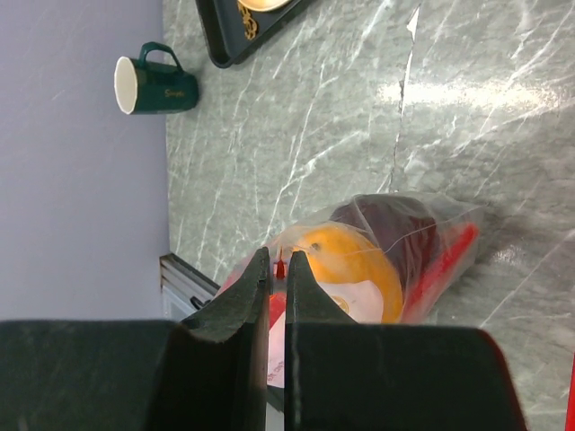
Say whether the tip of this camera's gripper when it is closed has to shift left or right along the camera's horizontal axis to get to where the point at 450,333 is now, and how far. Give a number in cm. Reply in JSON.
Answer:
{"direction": "right", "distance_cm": 2.0}

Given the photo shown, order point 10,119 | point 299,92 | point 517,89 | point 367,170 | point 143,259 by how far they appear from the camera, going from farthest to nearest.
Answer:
point 143,259
point 10,119
point 299,92
point 367,170
point 517,89

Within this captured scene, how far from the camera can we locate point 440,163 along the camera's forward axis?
1.096 ft

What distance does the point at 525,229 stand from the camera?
0.293 meters

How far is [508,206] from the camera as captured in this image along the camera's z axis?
0.299m

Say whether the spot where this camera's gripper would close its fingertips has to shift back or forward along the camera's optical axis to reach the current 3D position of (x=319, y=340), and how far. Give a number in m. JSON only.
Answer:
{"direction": "back", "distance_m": 0.117}

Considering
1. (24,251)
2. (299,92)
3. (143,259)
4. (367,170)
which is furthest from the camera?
(143,259)

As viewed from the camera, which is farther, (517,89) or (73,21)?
(73,21)

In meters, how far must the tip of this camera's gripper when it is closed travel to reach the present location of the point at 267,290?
0.048

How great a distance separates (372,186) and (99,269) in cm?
59.6

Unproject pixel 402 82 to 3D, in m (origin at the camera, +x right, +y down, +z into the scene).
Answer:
(0.106, -0.130, 0.347)

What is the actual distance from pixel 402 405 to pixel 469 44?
0.344m

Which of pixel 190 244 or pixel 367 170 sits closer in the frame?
pixel 367 170

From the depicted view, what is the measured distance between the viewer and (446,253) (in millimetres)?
236

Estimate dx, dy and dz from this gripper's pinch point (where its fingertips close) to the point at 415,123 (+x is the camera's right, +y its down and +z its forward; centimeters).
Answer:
(12.3, -10.7, 19.5)

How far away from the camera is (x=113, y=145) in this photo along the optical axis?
670mm

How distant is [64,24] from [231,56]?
29.9 cm

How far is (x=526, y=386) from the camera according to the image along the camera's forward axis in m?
0.312

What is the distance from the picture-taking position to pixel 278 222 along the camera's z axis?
50.9 centimetres

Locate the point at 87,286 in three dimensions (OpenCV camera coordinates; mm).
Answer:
(-416, 147, 703)

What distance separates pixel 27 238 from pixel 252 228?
0.406 metres

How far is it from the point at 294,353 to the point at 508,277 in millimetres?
337

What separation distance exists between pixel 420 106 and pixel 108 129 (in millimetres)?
571

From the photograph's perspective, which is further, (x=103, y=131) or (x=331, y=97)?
(x=103, y=131)

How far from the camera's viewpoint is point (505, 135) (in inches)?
11.48

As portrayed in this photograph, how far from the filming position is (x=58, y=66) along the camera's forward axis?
58.1 cm

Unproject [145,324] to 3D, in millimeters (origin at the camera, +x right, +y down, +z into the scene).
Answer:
(-14, 11, 34)
